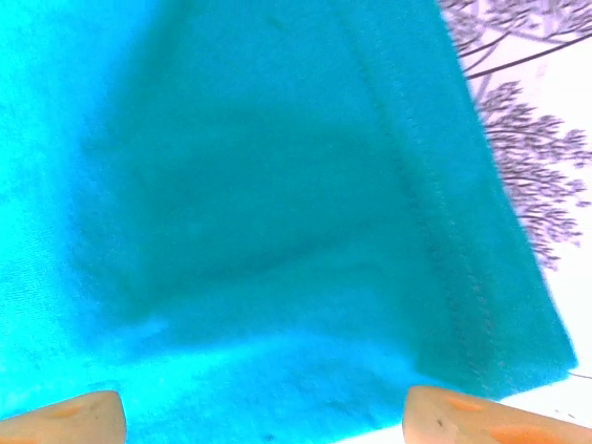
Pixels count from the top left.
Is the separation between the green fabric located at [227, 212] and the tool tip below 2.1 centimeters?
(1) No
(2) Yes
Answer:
1
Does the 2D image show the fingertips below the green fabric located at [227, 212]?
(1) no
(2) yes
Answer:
2
